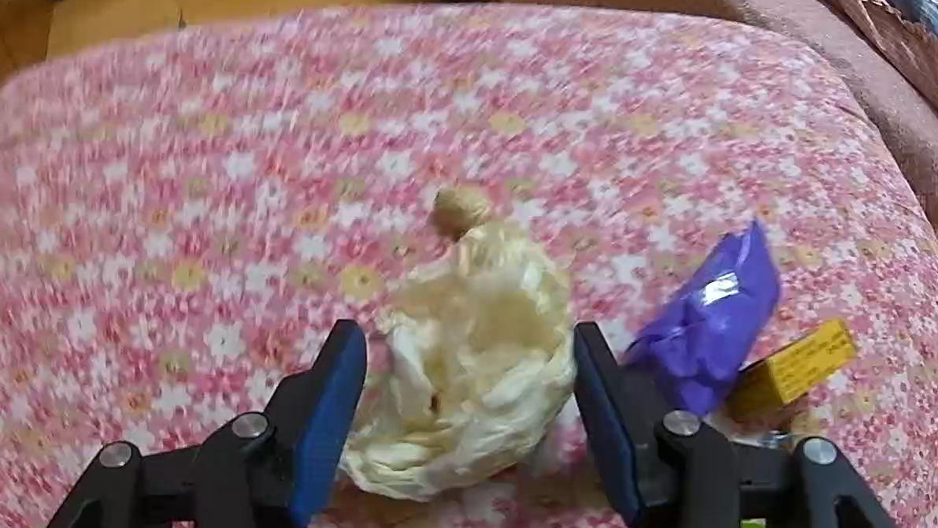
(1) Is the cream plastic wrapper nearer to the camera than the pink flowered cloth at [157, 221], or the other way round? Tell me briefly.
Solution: The cream plastic wrapper is nearer.
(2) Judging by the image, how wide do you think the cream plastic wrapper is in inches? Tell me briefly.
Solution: About 1.7 in, judging by the image.
